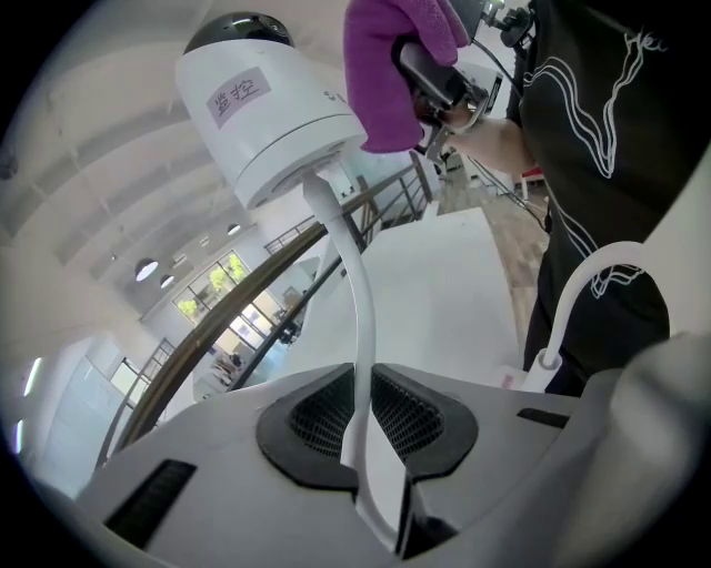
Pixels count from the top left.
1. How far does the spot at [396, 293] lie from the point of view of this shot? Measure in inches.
Roughly 21.7 in from the viewpoint.
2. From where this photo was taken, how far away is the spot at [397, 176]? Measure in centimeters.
Its depth is about 179.0 cm.
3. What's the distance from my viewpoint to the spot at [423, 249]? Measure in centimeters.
That's 68.6 cm.
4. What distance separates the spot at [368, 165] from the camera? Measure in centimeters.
Roughly 515.2 cm.
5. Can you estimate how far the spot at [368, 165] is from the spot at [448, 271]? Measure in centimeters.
Close to 613.8 cm.
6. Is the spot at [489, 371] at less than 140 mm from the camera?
nope
